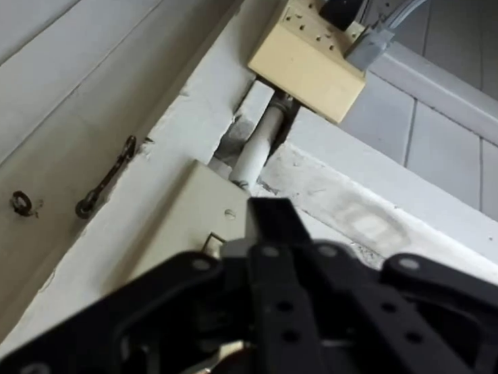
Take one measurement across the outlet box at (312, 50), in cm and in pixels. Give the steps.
True size ≈ 8.7 cm
Endpoints: (270, 22), (364, 86)
Size in the image = √((364 - 270)² + (86 - 22)²) = 114 px
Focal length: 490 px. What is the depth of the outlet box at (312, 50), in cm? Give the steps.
Depth = focal length × true size / size in the image = 490 × 8.7 / 114 = 37.4 cm
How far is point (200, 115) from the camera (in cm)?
34.4
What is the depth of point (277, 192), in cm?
38.6
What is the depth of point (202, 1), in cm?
53.4
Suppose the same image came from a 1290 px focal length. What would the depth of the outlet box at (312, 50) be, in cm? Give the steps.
Depth = focal length × true size / size in the image = 1290 × 8.7 / 114 = 98.4 cm
